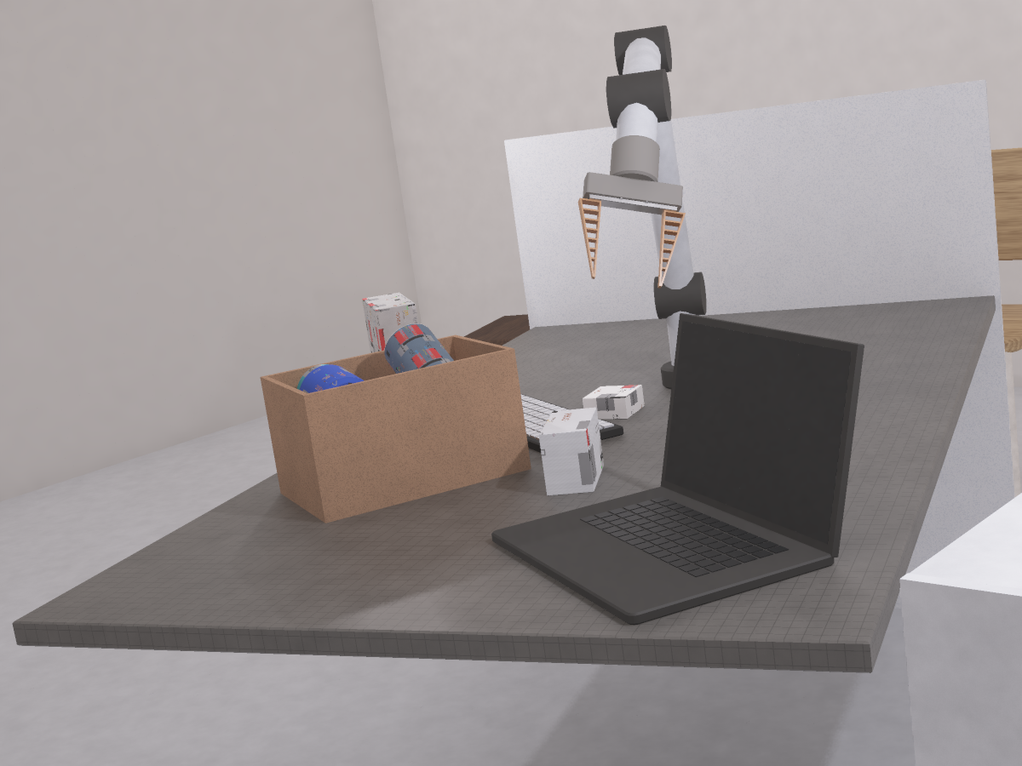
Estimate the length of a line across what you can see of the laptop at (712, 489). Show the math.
Physical size ≈ 36.2 cm
Edges: (608, 611), (841, 340)
Size in pixels = √((841 − 608)² + (611 − 340)²) = 357 px
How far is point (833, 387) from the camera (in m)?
1.434
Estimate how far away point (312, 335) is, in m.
5.966
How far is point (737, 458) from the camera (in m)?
1.586
